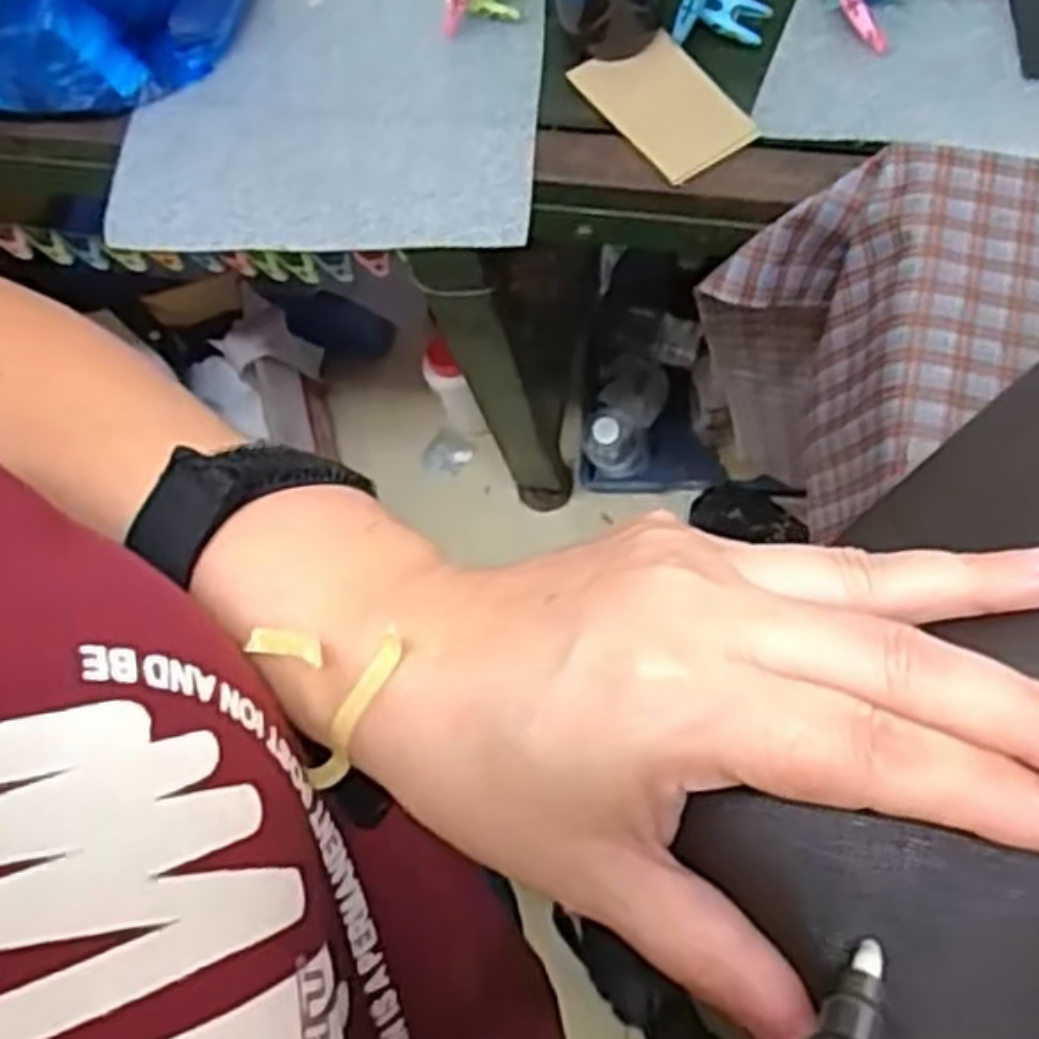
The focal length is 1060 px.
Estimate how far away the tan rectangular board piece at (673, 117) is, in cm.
64.3
